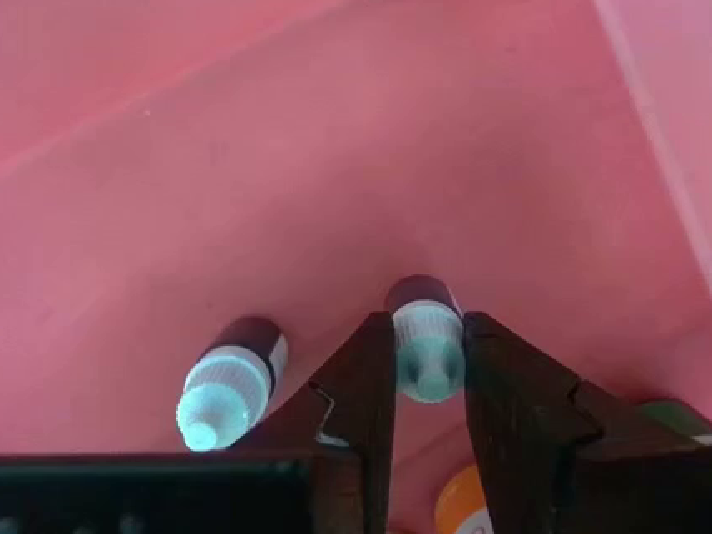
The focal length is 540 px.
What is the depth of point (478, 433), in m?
0.096
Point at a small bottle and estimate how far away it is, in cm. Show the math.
Pixel: (235, 375)
Edge pixels: (193, 367), (266, 404)
Apparent size = √((266 - 193)² + (404 - 367)²) = 82 px
Physical size ≈ 1.7 cm
Depth = focal length · physical size / apparent size = 540 · 1.7 / 82 = 11.2 cm
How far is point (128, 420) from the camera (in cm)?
14.8
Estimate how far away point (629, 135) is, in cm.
14.6
